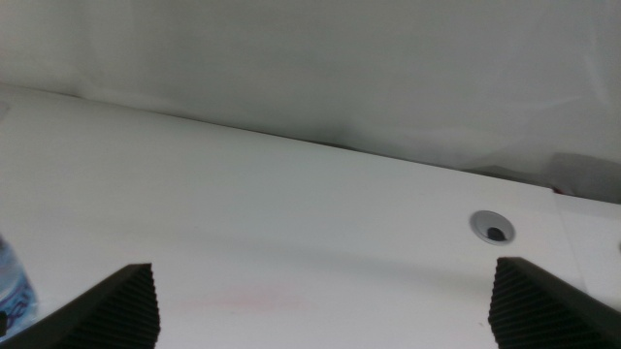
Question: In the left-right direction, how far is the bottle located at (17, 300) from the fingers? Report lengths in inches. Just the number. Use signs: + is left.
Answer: 9.7

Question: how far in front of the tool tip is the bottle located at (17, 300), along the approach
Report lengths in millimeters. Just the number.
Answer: 201

